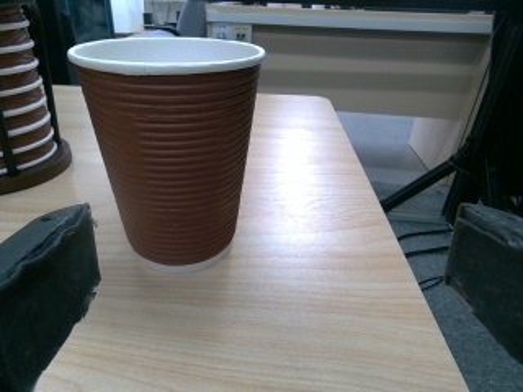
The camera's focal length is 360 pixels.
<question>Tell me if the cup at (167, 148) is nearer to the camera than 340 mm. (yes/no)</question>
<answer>yes</answer>
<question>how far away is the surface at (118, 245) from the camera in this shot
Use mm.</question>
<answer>Looking through the camera, the surface at (118, 245) is about 206 mm away.</answer>
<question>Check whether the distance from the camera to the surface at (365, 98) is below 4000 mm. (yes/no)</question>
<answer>yes</answer>
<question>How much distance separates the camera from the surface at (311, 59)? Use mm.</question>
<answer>From the viewpoint of this photo, the surface at (311, 59) is 1596 mm away.</answer>
